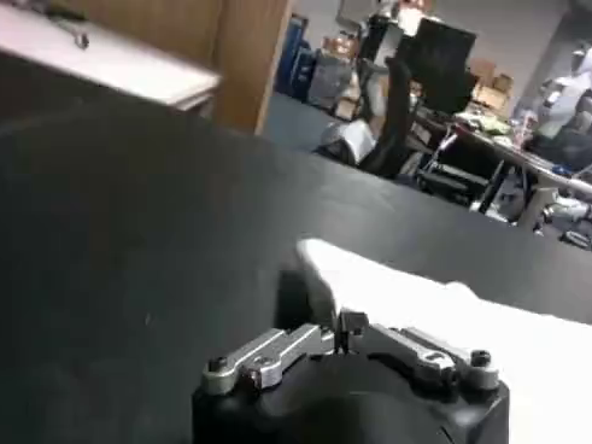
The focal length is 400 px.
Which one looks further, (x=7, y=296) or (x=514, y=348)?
(x=514, y=348)

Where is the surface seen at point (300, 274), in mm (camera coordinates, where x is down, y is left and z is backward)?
(40, -4, -304)

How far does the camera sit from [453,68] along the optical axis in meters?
2.10

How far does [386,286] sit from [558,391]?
124mm

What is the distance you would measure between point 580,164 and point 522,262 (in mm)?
1562

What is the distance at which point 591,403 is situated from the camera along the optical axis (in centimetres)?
23.7

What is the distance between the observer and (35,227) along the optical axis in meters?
0.26

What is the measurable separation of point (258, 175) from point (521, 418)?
1.122 ft

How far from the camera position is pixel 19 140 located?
1.165 ft

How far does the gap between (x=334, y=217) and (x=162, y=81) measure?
0.53 metres

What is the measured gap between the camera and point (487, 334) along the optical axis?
0.898ft

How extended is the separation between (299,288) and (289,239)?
0.07 m

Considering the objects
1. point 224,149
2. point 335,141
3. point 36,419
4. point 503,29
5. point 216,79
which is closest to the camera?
point 36,419

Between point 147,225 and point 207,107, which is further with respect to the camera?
point 207,107

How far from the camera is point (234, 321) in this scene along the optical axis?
0.24m

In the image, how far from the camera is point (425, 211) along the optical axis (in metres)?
0.53

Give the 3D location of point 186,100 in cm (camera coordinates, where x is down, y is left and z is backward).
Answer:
(-23.6, 21.2, -78.6)

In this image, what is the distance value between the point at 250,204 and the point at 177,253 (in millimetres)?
119

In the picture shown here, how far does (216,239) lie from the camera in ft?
1.02

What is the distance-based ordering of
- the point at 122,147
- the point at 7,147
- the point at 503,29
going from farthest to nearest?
the point at 503,29 → the point at 122,147 → the point at 7,147

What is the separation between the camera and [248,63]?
3.500 ft

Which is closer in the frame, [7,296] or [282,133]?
[7,296]

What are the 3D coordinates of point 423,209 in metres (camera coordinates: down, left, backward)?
(-0.017, -0.177, -0.540)
